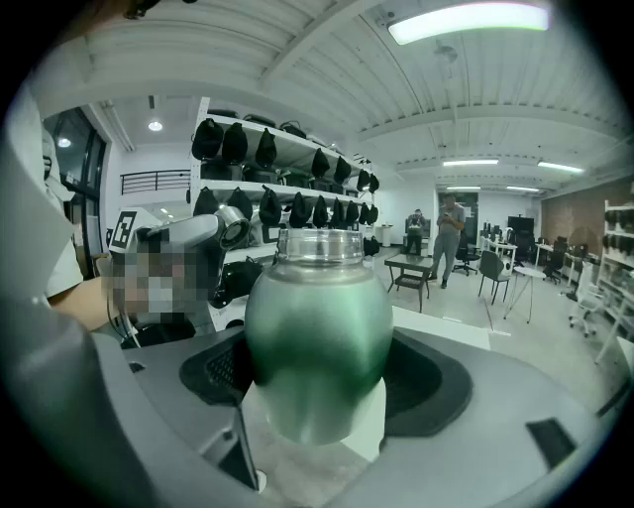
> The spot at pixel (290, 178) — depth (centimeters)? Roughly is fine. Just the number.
118
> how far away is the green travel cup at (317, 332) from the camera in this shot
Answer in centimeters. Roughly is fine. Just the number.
5
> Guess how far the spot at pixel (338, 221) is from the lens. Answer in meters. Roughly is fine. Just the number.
1.34
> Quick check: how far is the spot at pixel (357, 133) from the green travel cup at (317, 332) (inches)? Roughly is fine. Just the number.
131
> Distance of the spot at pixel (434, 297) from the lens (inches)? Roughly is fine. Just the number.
79
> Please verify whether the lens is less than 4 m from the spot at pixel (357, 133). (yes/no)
yes
